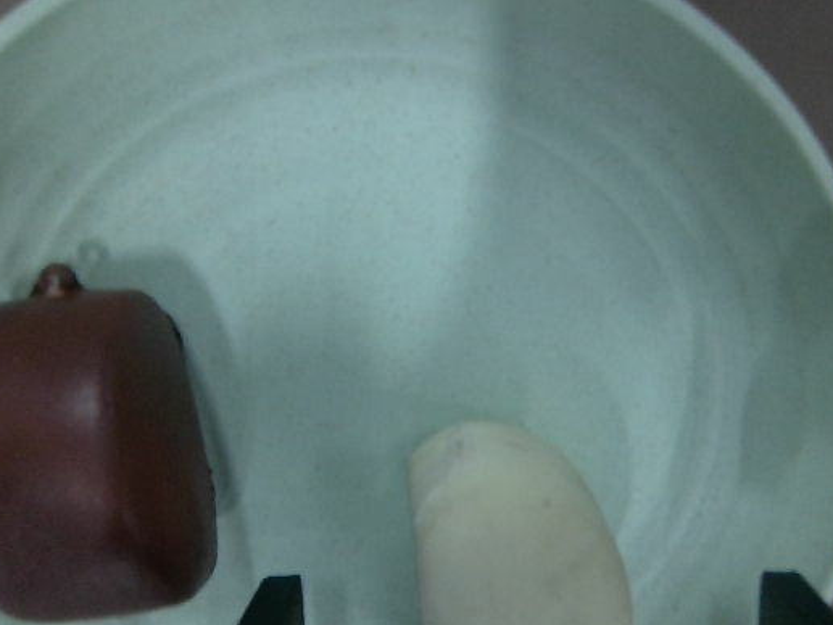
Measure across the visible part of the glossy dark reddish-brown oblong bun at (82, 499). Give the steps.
Actual span ≈ 5.9 cm
Opposite edges: (82, 287), (82, 617)
Apparent span = 617 - 287 = 330 px
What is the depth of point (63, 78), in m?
0.126
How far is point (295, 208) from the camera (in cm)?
14.9
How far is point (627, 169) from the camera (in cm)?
15.0
